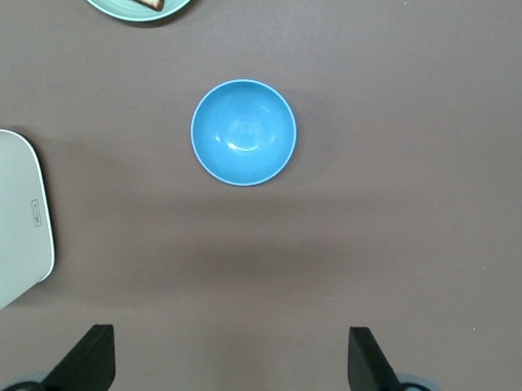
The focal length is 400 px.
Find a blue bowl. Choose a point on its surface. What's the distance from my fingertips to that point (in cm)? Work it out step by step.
Where the fingertips would meet: pixel (233, 335), depth ≈ 16.4 cm
Blue bowl: pixel (243, 132), depth ≈ 54.5 cm
Ahead = object depth − fingertip depth = 54.5 − 16.4 = 38.1 cm
Right of the fingertips ≈ -1.0 cm
Down from the fingertips ≈ -13.4 cm
Straight-line distance = √(ahead² + right² + down²) = √(38.1² + (-1.0)² + (-13.4)²) = 40.4 cm
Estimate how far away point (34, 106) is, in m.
0.557
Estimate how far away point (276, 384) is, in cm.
64.0
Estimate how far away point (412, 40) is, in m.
0.522
